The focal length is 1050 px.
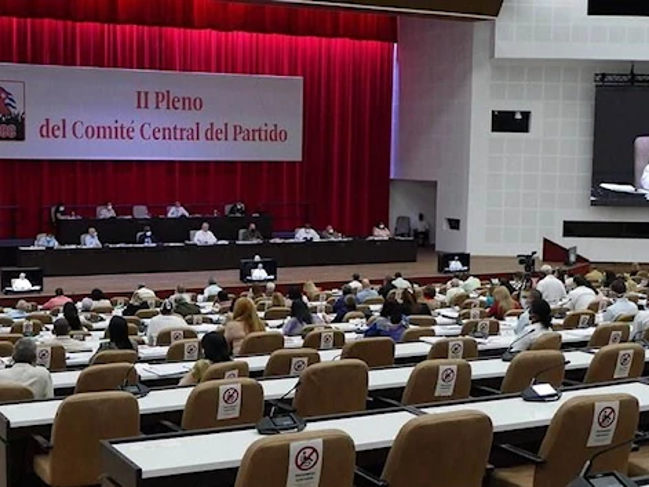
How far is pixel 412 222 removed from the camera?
25.0 m

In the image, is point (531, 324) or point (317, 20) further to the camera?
point (317, 20)

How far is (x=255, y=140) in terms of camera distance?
73.9ft

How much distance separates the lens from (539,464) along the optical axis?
406 cm

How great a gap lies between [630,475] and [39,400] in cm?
266

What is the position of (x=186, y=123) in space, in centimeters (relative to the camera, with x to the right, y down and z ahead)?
(-285, -248, 2178)

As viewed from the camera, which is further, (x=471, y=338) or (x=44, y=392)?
(x=471, y=338)

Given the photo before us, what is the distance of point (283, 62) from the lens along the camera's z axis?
77.1 feet

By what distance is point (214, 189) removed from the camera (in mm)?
23153

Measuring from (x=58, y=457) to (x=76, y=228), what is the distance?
14980 mm

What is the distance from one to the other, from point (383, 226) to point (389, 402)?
17.0 meters

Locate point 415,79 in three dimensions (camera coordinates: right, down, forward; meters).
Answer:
(2.09, -3.77, 23.99)

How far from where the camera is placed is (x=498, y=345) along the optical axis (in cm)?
740

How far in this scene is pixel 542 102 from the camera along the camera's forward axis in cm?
2197

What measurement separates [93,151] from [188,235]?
281 cm

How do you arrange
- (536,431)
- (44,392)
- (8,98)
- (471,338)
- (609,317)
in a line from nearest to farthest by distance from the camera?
(536,431) → (44,392) → (471,338) → (609,317) → (8,98)

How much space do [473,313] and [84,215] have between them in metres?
13.2

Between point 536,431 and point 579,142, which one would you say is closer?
point 536,431

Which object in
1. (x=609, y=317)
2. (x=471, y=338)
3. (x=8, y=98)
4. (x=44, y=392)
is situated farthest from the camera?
(x=8, y=98)

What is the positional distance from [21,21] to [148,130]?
129 inches

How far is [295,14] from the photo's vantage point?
76.3 ft

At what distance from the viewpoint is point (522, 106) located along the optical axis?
2200cm

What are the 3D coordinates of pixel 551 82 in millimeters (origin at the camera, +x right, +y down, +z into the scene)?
(4806, -3409, 21966)
